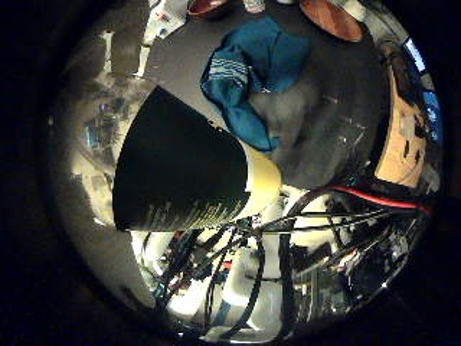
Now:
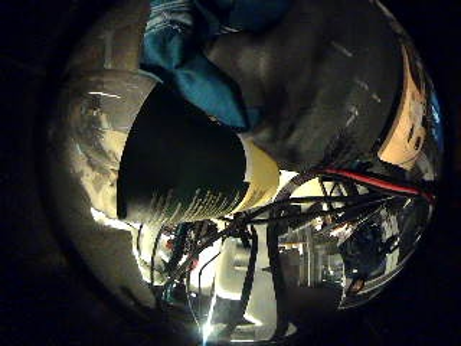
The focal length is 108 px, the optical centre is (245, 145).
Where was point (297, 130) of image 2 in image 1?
[303, 153]
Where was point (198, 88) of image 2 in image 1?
[242, 123]
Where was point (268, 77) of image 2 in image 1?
[285, 119]
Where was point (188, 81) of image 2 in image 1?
[236, 116]
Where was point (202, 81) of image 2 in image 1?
[245, 117]
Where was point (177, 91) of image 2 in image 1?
[228, 120]
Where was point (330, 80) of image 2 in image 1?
[323, 119]
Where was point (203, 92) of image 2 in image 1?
[245, 124]
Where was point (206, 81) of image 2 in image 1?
[248, 117]
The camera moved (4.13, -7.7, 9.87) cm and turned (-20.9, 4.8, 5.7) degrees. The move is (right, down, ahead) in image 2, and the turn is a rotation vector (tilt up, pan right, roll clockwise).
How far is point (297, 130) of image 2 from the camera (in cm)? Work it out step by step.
Same point in image 1: (303, 153)
Lens distortion: small
Corrected for the turn = (303, 153) rotated by (20.9, -4.8, -5.7) degrees = (293, 108)
Disparity in y = 108 - 130 = -22 px
Pixels from centre = 108 - 145 = -37 px
Depth = (focal length · move down - pixels from centre · move ahead) / disparity = (108 · (-7.7) - (-37) · 9.87) / (-22) = (-831.6 - (-365.19)) / (-22) = -466.41 / (-22) = 21.2 cm
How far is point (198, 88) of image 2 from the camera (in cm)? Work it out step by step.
Same point in image 1: (242, 123)
Lens distortion: too large to triangulate
Depth by eye ≈ 18.2 cm
